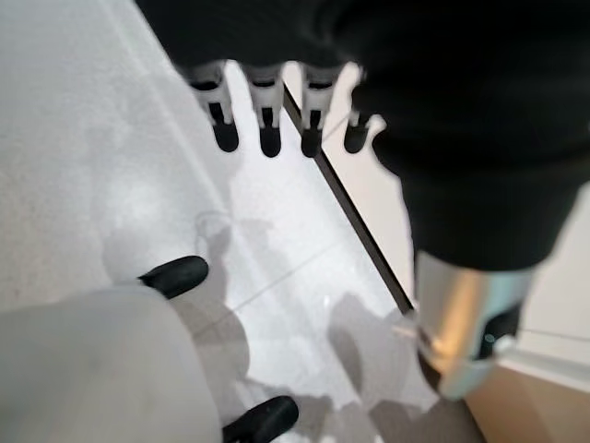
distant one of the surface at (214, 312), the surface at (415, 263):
the surface at (214, 312)
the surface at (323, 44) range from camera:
6.7 centimeters
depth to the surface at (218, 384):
58.9 centimeters
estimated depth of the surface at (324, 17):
6.1 centimeters
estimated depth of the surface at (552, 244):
6.6 centimeters
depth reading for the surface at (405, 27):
5.2 centimeters
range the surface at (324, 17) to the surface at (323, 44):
0.7 centimeters
